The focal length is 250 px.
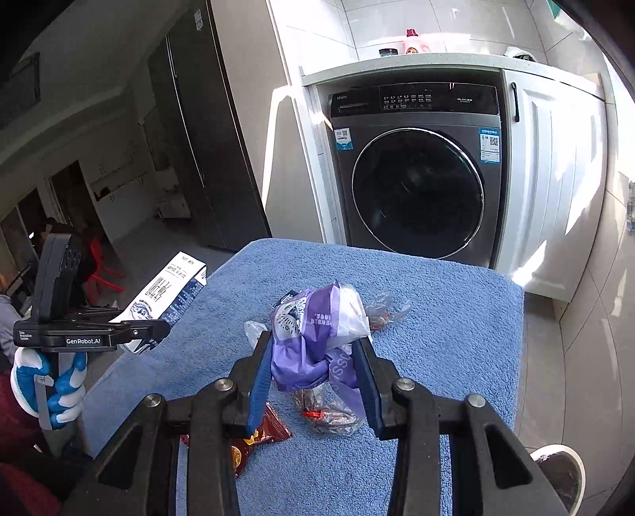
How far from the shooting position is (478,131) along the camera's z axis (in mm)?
536

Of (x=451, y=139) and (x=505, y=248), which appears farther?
(x=505, y=248)

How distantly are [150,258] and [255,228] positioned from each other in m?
1.67

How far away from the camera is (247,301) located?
418mm

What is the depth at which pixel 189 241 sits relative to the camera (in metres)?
2.21

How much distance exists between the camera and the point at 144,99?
220.3cm

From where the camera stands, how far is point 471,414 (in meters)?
0.05

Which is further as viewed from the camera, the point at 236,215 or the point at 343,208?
the point at 236,215

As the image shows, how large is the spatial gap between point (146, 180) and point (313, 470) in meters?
4.49

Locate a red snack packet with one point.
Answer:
(254, 437)

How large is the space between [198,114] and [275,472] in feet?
5.03

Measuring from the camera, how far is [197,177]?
56.82 inches

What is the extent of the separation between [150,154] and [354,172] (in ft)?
11.42

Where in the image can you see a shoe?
[560,465]

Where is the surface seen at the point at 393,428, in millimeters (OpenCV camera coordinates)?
(23, 50, 58)

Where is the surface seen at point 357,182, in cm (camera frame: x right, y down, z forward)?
(14.8, -28.2, 86.9)

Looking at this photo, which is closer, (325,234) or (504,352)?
(504,352)

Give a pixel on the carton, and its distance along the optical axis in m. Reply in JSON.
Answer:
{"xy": [166, 289], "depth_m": 0.227}

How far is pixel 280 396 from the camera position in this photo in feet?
0.82

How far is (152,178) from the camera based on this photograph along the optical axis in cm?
308.8
